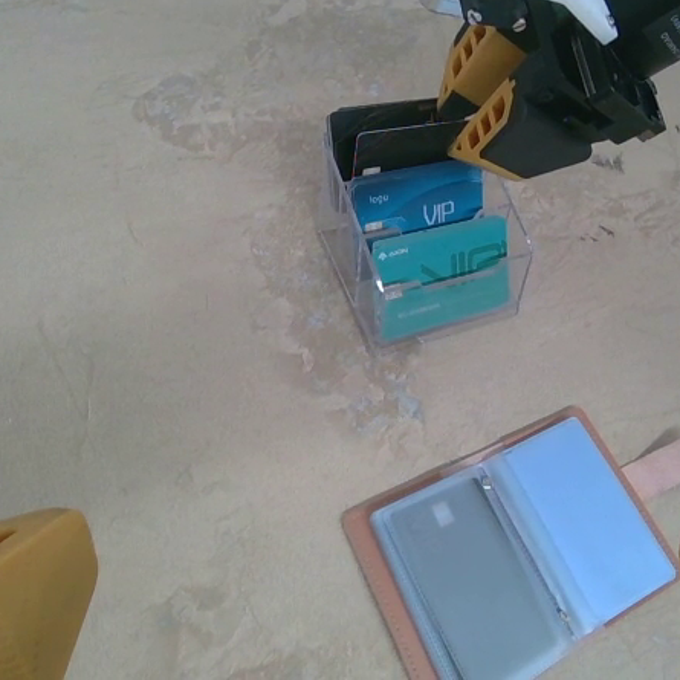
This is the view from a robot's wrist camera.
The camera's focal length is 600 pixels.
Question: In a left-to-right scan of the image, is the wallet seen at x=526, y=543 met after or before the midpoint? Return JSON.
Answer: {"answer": "after"}

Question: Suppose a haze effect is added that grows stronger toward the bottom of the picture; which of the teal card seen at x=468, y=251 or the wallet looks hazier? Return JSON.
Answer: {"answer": "the wallet"}

